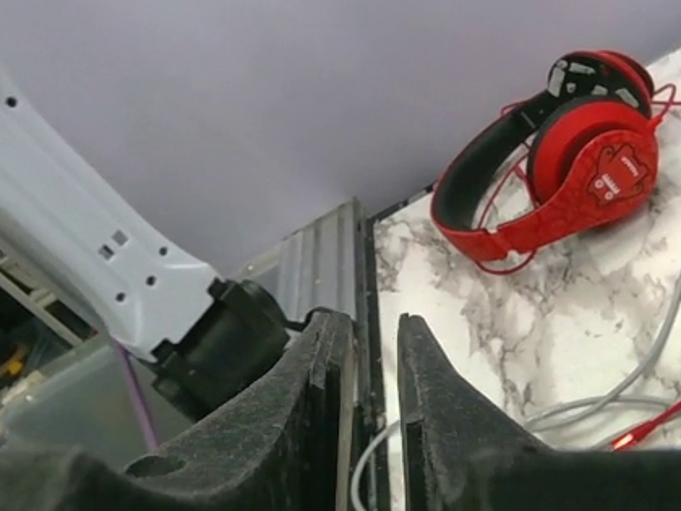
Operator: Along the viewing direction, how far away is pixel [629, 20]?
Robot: It's 624 mm away.
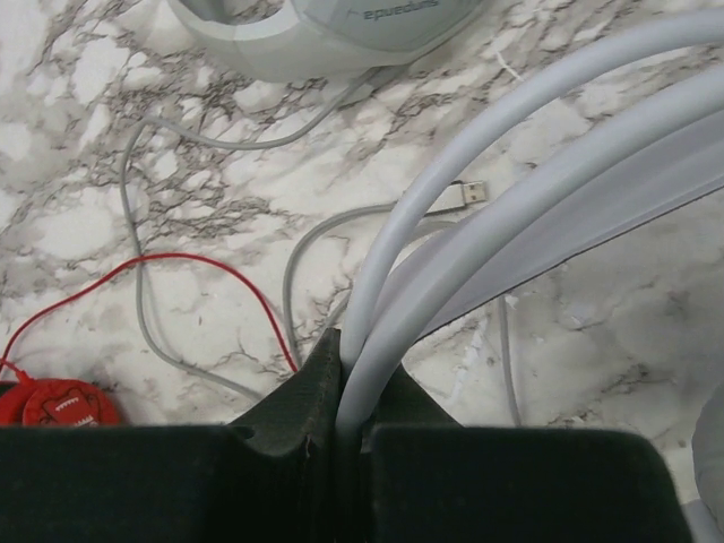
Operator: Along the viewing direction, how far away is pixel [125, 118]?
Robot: It's 376 mm away.
